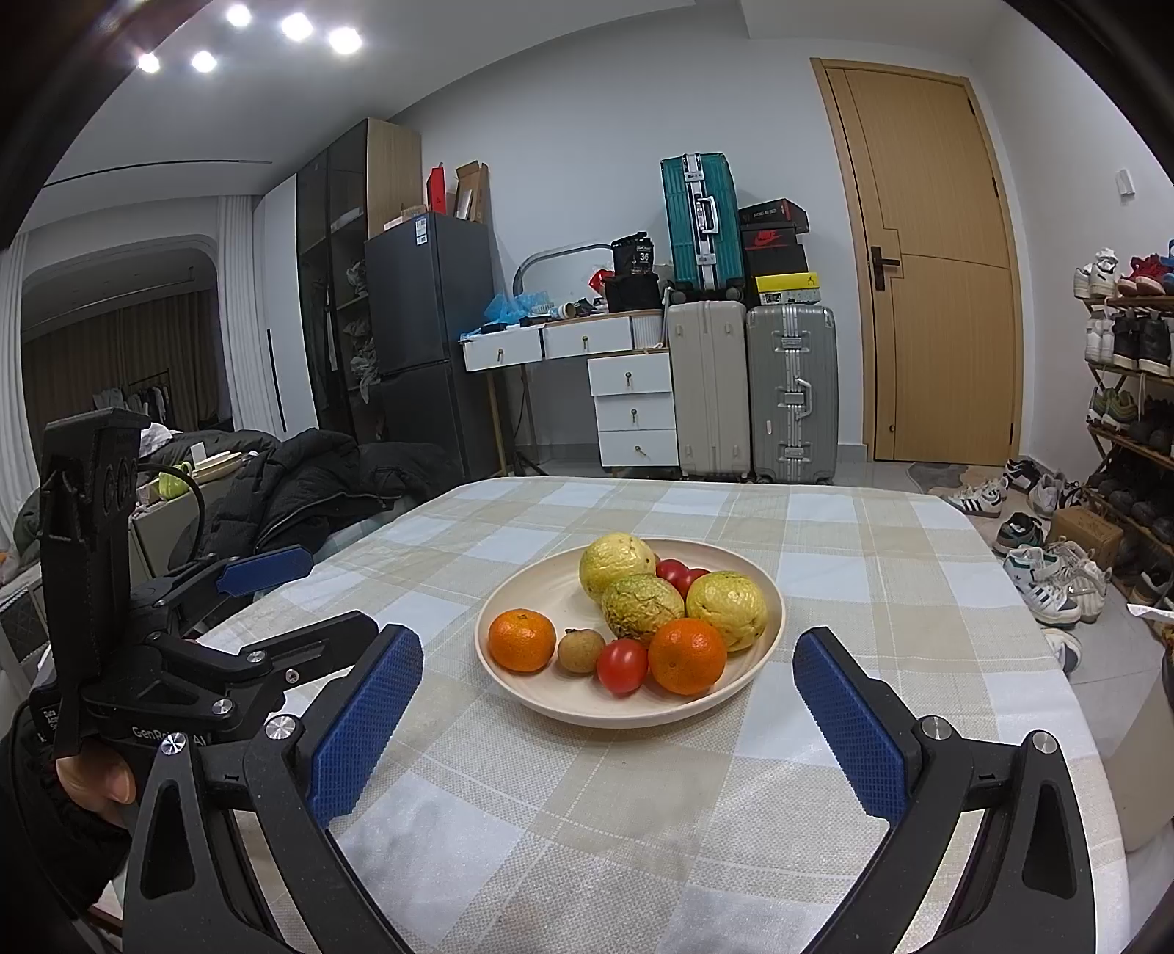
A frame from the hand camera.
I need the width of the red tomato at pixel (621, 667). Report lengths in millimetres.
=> About 30 mm.
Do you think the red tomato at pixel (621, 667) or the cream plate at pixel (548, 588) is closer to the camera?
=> The red tomato.
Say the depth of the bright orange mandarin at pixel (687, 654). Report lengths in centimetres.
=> About 23.4 cm.
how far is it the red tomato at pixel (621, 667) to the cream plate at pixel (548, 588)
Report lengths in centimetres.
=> About 13.0 cm.
